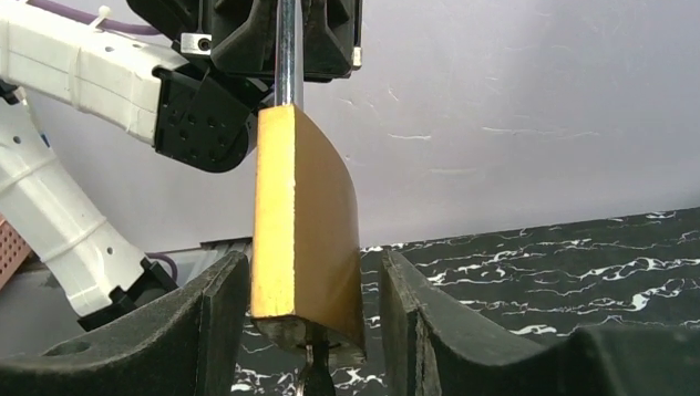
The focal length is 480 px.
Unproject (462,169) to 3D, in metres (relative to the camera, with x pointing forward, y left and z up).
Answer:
(0.711, -0.164, 0.041)

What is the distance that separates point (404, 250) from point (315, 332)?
58.8cm

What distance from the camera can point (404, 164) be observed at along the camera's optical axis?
0.710 metres

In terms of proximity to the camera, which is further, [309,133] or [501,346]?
[309,133]

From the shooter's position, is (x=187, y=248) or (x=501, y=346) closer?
(x=501, y=346)

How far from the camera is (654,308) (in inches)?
20.35

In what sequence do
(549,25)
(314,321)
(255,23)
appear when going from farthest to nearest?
(549,25) → (255,23) → (314,321)

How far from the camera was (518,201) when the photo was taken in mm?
732

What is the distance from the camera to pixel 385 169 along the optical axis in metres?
0.714

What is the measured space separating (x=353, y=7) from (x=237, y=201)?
579 millimetres

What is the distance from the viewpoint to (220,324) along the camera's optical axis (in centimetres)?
10.9

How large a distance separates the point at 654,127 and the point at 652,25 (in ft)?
0.460

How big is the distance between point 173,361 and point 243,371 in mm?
484

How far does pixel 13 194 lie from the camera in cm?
38.7

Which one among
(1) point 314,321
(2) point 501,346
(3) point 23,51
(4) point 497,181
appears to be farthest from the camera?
(4) point 497,181

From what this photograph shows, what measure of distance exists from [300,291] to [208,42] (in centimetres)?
14.2

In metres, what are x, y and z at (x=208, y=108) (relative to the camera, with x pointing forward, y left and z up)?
(0.305, 0.090, 0.057)

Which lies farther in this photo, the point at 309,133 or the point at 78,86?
the point at 78,86

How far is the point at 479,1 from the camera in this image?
607mm

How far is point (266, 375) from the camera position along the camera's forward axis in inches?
20.16

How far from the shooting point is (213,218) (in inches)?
30.15

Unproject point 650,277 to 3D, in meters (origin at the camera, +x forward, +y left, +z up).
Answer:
(0.560, -0.347, -0.092)

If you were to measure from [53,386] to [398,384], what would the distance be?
7.1cm
